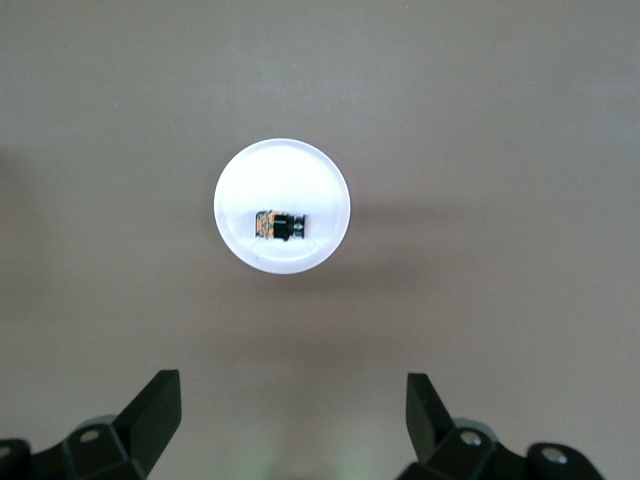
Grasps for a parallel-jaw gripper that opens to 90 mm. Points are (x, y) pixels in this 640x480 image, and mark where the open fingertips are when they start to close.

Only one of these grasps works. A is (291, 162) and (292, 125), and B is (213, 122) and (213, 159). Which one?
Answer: A

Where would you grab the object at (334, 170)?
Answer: [[321, 235], [341, 249]]

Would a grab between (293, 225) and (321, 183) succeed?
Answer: No

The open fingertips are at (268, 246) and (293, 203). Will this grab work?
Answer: Yes

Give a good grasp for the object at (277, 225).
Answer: [[279, 244], [283, 205]]

